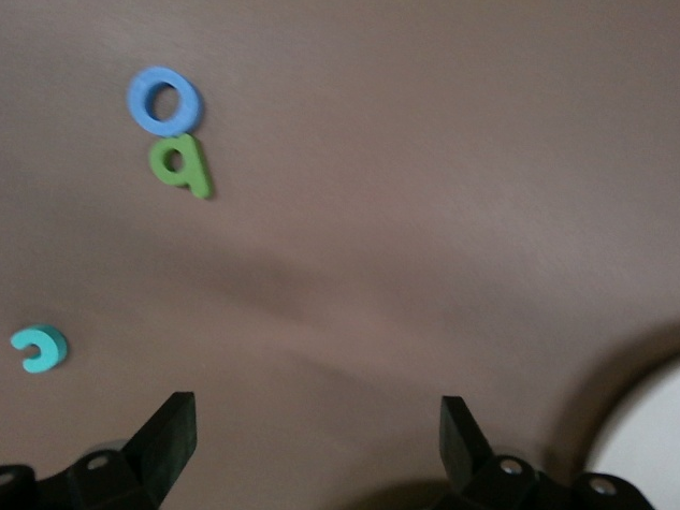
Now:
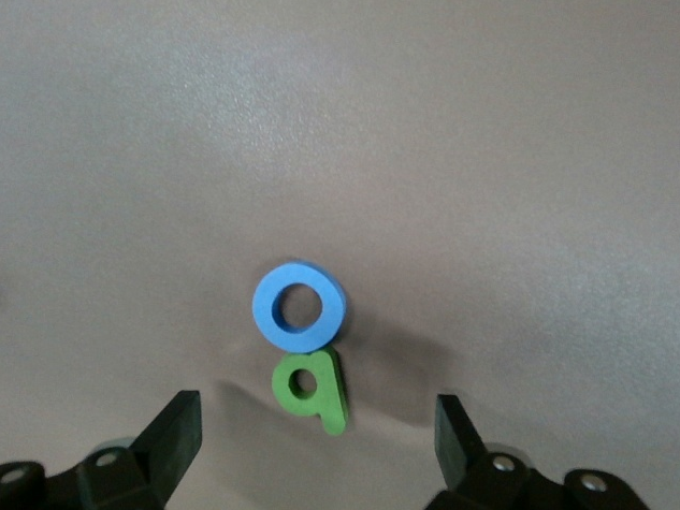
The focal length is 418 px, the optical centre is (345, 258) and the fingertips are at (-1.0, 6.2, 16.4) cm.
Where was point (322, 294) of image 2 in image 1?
[181, 91]
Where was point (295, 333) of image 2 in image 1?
[163, 122]
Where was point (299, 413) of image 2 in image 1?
[172, 183]
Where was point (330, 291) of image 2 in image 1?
[187, 89]
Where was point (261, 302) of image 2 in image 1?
[134, 98]
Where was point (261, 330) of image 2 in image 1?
[137, 120]
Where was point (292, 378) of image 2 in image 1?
[165, 156]
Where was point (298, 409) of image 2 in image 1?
[171, 180]
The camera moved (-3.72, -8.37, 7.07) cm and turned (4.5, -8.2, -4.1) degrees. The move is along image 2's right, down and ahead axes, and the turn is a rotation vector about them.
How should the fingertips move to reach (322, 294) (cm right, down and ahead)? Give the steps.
In image 1: (181, 91)
Lens distortion: small
Without the rotation = (181, 91) rotated by (-4.5, 8.2, 4.1) degrees = (260, 126)
Parallax in y = 126 − 294 = -168 px
Pixels from centre = 126 − 258 = -132 px
Depth = (focal length × move down − pixels from centre × move ahead) / parallax = (418 × (-8.37) − (-132) × 7.07) / (-168) = (-3498.66 − (-933.24)) / (-168) = -2565.42 / (-168) = 15.3 cm
Right of the camera = (x − centre x) × depth / focal length = (322 − 345) × 15.3 / 418 = -0.8 cm
Down from the camera = (y − centre y) × depth / focal length = (294 − 258) × 15.3 / 418 = 1.3 cm
Offset = (right, down, depth) − fingertips = (-0.8, 1.3, 15.3) − (-1.0, 6.2, 16.4) = (0.2, -4.9, -1.1) cm
Between the fingers? no
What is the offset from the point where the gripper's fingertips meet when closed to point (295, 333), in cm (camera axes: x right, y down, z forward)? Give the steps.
In image 1: (163, 122)
Lens distortion: small
Without the rotation = (163, 122) rotated by (-4.5, 8.2, 4.1) degrees = (242, 153)
Parallax in y = 153 − 333 = -180 px
Pixels from centre = 153 − 258 = -105 px
Depth = (focal length × move down − pixels from centre × move ahead) / parallax = (418 × (-8.37) − (-105) × 7.07) / (-180) = (-3498.66 − (-742.35)) / (-180) = -2756.31 / (-180) = 15.3 cm
Right of the camera = (x − centre x) × depth / focal length = (295 − 345) × 15.3 / 418 = -1.8 cm
Down from the camera = (y − centre y) × depth / focal length = (333 − 258) × 15.3 / 418 = 2.7 cm
Offset = (right, down, depth) − fingertips = (-1.8, 2.7, 15.3) − (-1.0, 6.2, 16.4) = (-0.8, -3.5, -1.1) cm
Between the fingers? no
